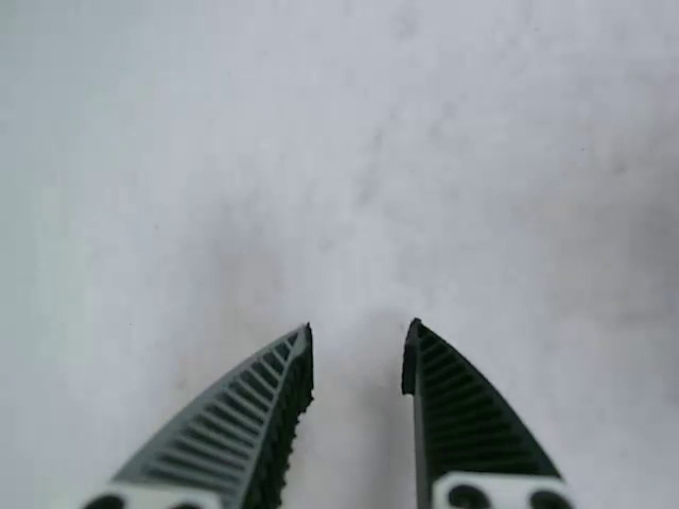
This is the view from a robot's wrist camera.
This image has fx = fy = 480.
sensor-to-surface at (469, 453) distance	8.3cm
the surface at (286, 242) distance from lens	16.0cm
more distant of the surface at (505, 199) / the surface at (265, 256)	the surface at (265, 256)
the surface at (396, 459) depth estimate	13.1cm
